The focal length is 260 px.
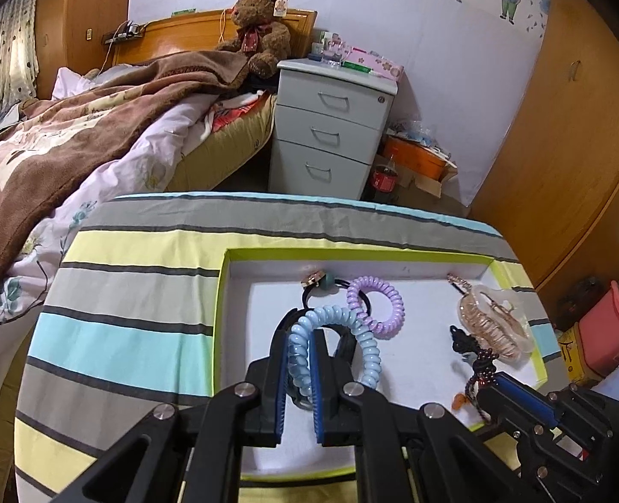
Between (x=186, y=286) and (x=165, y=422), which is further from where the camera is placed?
(x=186, y=286)

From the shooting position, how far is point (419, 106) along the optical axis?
41.65 inches

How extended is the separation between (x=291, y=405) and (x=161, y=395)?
85 mm

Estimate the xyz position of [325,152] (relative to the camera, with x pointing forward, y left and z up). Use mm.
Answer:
(917, -60, 363)

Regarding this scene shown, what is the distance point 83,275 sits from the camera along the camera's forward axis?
0.17 meters

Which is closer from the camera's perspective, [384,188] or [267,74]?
[267,74]

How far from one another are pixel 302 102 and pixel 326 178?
0.31 meters

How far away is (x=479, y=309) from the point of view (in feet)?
0.62

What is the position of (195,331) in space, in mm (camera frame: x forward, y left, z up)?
(167, 80, -56)

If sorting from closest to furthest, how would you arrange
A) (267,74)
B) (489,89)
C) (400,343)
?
(400,343) < (267,74) < (489,89)

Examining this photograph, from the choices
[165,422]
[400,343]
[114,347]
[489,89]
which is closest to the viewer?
[165,422]

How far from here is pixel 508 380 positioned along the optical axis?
0.11m

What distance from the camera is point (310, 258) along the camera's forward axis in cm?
20.3

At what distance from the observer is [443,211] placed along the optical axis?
4.424ft

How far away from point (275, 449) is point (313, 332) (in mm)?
84

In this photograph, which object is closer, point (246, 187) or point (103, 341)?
point (103, 341)

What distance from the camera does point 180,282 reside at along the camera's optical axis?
0.630 feet

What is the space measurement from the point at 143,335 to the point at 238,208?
15.6 centimetres

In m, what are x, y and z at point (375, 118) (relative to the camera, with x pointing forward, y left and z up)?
(0.777, -0.221, 0.443)

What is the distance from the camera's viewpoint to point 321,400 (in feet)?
0.23

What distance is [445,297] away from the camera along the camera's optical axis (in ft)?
0.76

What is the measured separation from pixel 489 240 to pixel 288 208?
29.6 centimetres

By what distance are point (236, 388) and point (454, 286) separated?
24.3 centimetres
